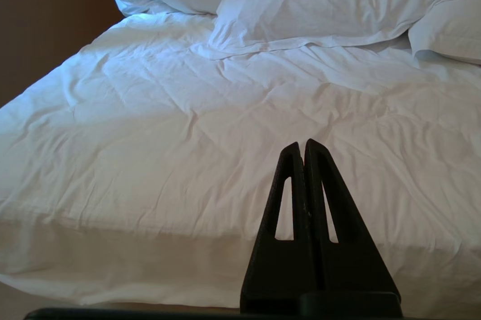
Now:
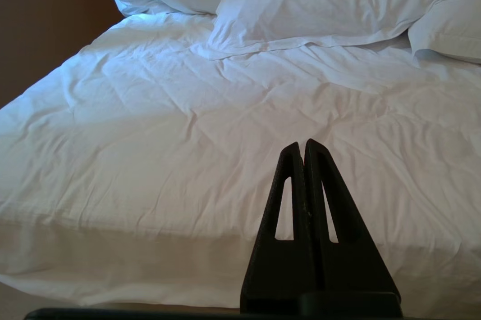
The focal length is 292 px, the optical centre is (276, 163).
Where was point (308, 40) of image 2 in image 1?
[308, 40]
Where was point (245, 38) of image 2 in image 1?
[245, 38]
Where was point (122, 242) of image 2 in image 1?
[122, 242]
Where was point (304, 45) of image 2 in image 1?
[304, 45]
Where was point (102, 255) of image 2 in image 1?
[102, 254]
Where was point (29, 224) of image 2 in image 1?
[28, 223]
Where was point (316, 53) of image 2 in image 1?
[317, 54]
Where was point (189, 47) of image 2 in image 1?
[189, 47]
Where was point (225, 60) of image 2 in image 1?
[225, 60]
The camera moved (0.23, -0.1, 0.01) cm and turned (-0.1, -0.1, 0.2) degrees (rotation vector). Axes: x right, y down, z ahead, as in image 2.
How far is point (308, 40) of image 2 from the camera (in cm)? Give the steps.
Match in image 1: (308, 40)
Lens distortion: small
With the camera's turn undone = (308, 40) rotated by (0.1, 0.1, -0.2) degrees = (308, 39)
Shift in y = 39 - 40 = -1 px, too small to triangulate
Depth: about 92.4 cm
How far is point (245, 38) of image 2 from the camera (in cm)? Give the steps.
Match in image 1: (245, 38)
Lens distortion: small
With the camera's turn undone = (245, 38) rotated by (0.1, 0.1, -0.2) degrees = (245, 38)
Shift in x = 245 - 245 = 0 px, too small to triangulate
Depth: about 91.9 cm
